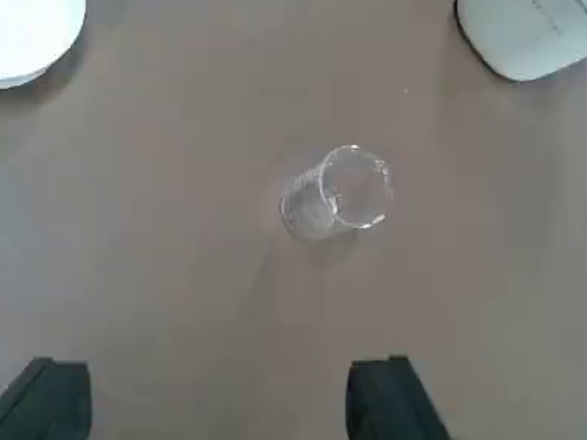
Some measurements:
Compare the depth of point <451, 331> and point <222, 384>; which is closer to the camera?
Point <222, 384>.
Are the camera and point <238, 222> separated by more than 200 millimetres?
Yes.
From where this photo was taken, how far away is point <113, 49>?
437 millimetres.
